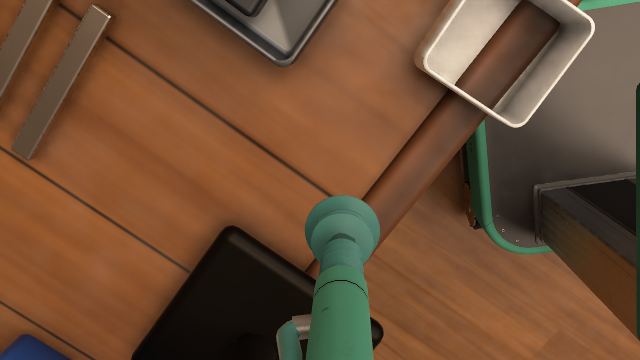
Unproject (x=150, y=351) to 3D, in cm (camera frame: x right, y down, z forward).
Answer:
(-15.8, 16.0, 48.9)

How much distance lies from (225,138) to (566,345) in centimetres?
146.1

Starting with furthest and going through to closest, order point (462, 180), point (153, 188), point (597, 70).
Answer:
point (462, 180) > point (597, 70) > point (153, 188)

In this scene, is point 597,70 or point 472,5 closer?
point 472,5

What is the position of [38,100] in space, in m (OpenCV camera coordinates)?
(-0.237, -0.067, 0.442)

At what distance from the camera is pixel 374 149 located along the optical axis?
17.83 inches

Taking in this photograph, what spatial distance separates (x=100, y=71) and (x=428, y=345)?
1370mm

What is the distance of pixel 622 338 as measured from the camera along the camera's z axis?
1537 mm

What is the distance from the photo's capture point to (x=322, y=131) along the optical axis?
17.75 inches

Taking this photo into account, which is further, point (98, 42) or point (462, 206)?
point (462, 206)

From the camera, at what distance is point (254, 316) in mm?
475

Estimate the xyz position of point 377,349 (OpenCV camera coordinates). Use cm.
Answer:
(17.4, 51.2, 158.4)

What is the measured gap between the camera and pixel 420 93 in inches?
17.26

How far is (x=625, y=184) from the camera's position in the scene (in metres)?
1.098

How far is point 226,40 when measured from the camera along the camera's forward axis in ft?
1.424

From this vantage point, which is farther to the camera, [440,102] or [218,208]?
[218,208]

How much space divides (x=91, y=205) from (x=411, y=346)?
1290mm

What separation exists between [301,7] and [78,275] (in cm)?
32.3

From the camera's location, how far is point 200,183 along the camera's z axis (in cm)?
46.8

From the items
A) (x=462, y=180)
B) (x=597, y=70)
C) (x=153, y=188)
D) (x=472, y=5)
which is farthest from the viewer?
(x=462, y=180)

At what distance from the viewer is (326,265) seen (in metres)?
0.184

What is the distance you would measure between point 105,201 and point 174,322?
0.127 m

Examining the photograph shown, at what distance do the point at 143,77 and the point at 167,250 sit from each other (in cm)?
15.8
